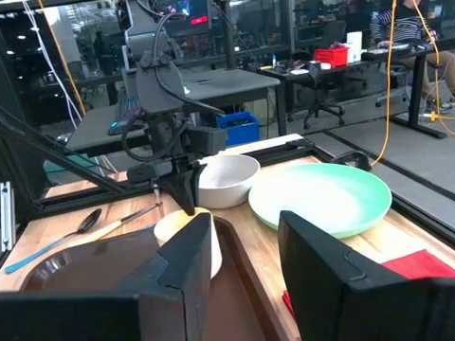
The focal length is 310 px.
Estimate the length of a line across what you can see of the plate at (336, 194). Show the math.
Real size ~ 24.5 cm
Opposite edges: (252, 188), (388, 208)
Size in the image = sqrt((388 - 252)**2 + (208 - 188)**2) = 137 px
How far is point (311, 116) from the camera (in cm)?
368.3
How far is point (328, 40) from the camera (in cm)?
272.0
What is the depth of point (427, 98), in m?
3.282
